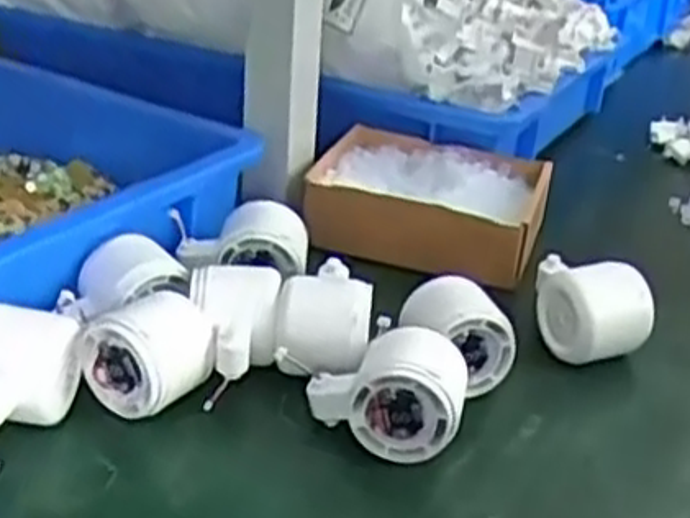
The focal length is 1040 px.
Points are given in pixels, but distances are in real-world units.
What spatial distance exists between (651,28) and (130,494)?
1.295m

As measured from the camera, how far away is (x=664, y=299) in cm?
90.6

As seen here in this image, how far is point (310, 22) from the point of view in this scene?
777 millimetres

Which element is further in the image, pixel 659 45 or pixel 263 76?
pixel 659 45

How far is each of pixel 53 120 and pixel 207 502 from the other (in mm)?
502

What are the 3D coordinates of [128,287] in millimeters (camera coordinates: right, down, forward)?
(-129, 17, 625)

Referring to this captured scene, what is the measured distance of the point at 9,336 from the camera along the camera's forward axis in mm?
551

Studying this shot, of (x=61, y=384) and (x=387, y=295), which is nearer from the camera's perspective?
(x=61, y=384)

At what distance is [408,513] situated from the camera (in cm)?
51.9

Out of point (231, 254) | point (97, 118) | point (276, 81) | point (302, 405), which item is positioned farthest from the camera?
point (97, 118)

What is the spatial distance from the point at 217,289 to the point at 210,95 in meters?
0.381

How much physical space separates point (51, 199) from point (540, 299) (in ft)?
1.249

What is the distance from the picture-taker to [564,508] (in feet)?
1.731

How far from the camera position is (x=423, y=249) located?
76.3cm

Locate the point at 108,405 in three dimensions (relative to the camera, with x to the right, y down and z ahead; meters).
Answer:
(-0.132, 0.082, 0.586)

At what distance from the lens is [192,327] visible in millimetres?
588

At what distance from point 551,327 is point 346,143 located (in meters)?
0.265

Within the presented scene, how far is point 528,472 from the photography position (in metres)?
0.546

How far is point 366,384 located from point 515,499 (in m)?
0.096

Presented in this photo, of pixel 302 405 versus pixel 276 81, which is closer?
pixel 302 405

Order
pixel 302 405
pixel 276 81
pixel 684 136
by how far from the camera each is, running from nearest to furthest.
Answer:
1. pixel 302 405
2. pixel 276 81
3. pixel 684 136

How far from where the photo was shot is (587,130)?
1115mm

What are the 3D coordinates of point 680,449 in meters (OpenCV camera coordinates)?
(0.191, 0.109, 0.583)
